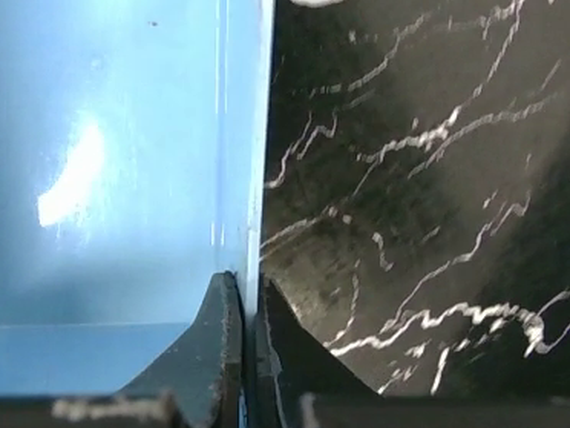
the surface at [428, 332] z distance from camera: 21cm
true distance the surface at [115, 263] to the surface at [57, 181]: 3cm
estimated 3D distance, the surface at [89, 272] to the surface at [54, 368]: 3cm
